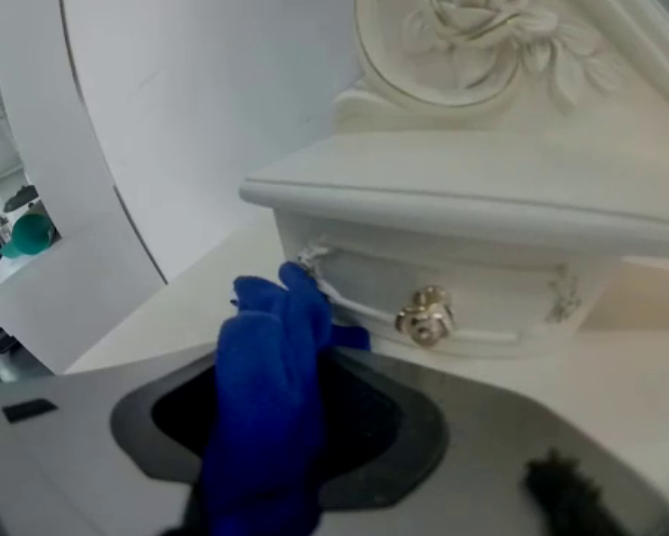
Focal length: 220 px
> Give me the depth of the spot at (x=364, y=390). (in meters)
Somewhere near 0.075 meters.
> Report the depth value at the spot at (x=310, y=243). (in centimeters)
The spot at (x=310, y=243) sits about 10.9 centimeters away.
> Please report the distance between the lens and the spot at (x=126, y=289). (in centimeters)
61.7 centimeters from the camera.
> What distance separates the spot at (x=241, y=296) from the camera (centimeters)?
About 10.2 centimeters.
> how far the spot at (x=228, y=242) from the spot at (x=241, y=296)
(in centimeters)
I'd say 16.1 centimeters.
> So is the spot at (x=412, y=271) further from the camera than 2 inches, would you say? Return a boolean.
true
